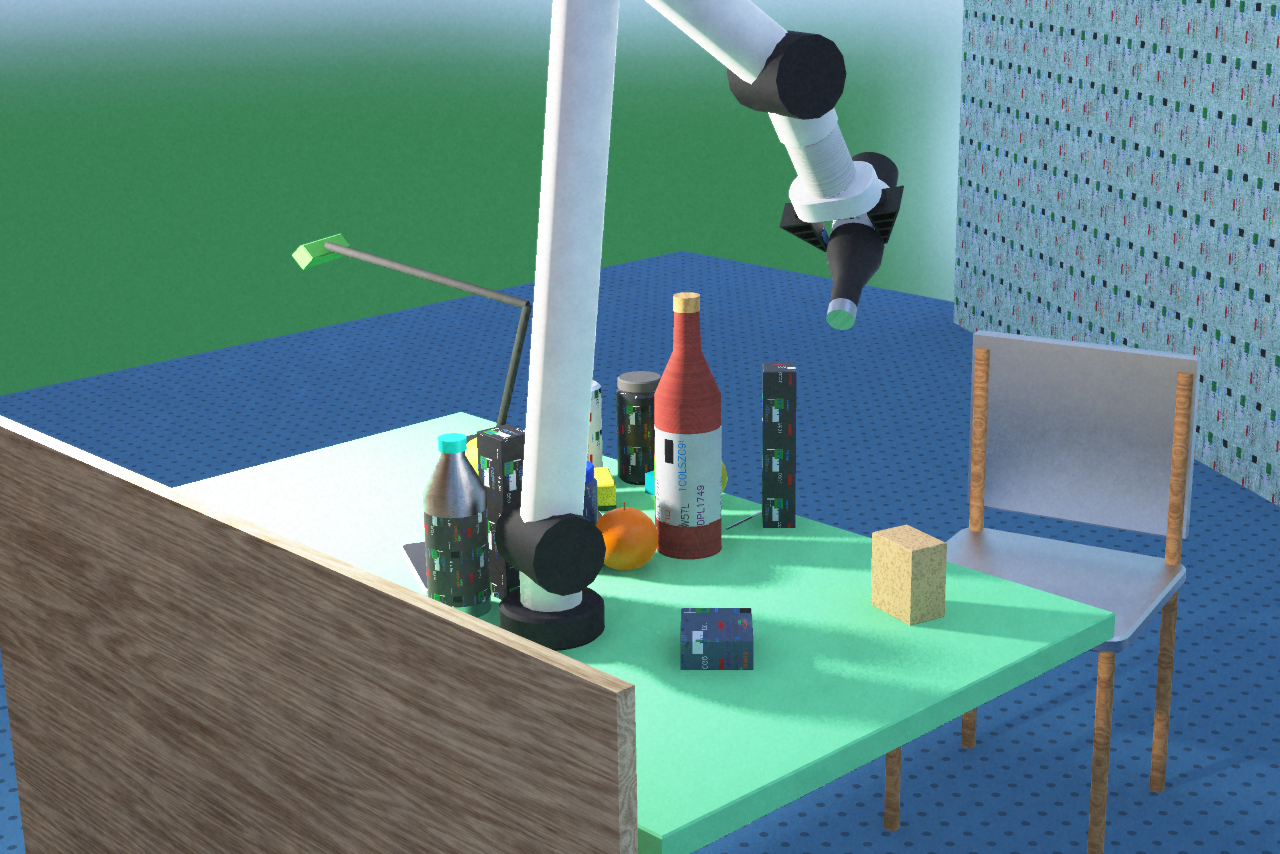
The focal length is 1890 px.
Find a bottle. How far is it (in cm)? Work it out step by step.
Location: (457, 531)
Edges: (424, 527), (487, 524)
Apparent span = sqrt((487 - 424)^2 + (527 - 524)^2) = 63 px
True span ≈ 6.6 cm
Distance from the camera = focal length * true span / apparent span = 1890 * 6.6 / 63 = 198.0 cm
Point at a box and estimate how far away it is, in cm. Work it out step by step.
Location: (778, 445)
Edges: (779, 363), (779, 527)
Apparent span = 527 - 363 = 164 px
True span ≈ 20.1 cm
Distance from the camera = focal length * true span / apparent span = 1890 * 20.1 / 164 = 231.6 cm
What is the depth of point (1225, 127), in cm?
521.8
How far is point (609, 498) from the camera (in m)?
2.329
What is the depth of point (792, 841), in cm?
343.2
